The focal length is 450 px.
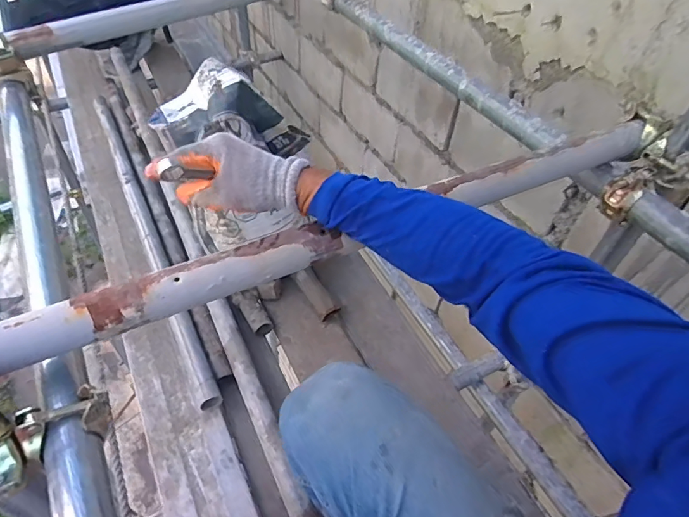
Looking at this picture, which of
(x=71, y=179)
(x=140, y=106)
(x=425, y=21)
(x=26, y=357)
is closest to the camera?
(x=26, y=357)

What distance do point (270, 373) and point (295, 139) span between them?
0.549 m

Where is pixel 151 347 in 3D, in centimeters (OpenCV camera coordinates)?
(-44.2, 20.4, 102.3)

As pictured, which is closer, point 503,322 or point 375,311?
point 503,322

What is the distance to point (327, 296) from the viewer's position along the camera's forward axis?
108.3 centimetres

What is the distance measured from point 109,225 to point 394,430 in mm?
1096

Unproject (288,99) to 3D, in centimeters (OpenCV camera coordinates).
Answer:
(-28.8, -81.6, 231.4)

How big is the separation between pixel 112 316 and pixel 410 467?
325 mm

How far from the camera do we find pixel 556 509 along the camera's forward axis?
0.961 metres

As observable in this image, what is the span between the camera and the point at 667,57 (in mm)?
738

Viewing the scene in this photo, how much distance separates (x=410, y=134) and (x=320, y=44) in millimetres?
636

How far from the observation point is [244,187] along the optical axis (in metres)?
0.474

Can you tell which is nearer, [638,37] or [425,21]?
[638,37]

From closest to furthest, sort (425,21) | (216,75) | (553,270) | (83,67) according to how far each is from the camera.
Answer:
(553,270) → (216,75) → (425,21) → (83,67)

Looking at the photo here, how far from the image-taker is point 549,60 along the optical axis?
3.088 feet

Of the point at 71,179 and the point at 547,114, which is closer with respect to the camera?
the point at 547,114

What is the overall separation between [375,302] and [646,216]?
63.0 cm

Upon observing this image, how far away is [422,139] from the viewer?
4.672 feet

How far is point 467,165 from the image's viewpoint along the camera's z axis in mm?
1305

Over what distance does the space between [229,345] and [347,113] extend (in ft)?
3.777

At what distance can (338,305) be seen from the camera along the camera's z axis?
113.8 centimetres

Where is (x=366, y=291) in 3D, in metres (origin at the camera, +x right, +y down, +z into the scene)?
(0.056, 0.084, 1.145)

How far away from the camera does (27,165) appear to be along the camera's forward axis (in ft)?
2.144
